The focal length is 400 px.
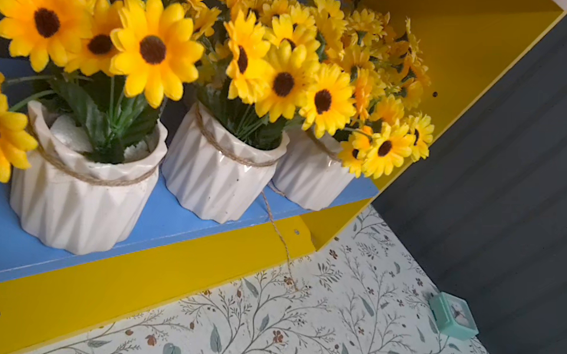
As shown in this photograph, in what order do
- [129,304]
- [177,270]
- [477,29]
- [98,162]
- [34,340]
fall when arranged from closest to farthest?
1. [98,162]
2. [34,340]
3. [129,304]
4. [177,270]
5. [477,29]

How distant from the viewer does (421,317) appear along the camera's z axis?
0.695 m

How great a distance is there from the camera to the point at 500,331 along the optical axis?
0.793 m

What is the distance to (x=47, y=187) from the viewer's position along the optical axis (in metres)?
0.210

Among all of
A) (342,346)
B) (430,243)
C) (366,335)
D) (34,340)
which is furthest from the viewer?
(430,243)

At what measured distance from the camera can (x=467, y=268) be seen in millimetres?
822

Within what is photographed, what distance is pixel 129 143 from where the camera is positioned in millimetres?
233

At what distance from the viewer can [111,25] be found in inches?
6.55

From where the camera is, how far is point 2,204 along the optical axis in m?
0.236

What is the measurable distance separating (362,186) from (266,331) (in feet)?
0.722

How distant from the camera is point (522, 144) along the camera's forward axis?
0.757 meters

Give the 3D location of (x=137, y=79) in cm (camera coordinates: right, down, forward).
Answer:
(-5.7, -3.5, 14.8)

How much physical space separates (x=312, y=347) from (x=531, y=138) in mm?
513

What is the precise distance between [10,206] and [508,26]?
0.501 meters

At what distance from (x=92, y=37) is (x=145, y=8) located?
33 millimetres

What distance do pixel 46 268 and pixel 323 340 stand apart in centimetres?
38.7

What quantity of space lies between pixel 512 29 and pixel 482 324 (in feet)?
1.806

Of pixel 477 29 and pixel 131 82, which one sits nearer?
pixel 131 82

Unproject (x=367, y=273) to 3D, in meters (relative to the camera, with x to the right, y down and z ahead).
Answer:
(0.134, 0.152, 0.687)

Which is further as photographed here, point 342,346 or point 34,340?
point 342,346

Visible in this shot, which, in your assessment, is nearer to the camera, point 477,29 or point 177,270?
point 177,270

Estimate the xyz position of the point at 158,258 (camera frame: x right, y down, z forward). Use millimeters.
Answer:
(-148, 90, 444)

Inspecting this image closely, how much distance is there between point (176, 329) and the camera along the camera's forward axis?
412mm
